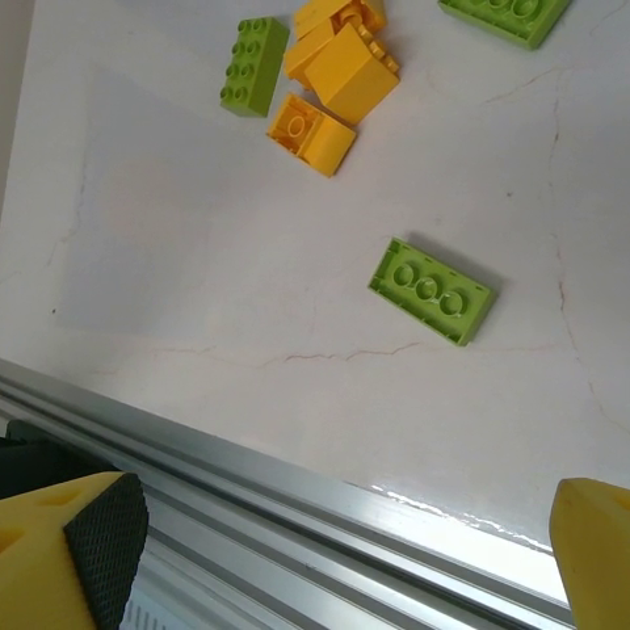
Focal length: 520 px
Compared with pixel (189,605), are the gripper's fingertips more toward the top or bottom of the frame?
top

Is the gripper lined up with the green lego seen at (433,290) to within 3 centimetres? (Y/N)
N

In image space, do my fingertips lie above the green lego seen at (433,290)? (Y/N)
N

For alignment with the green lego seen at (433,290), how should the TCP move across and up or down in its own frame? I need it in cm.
right by 4.6 / down by 3.7

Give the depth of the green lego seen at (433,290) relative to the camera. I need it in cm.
26.8

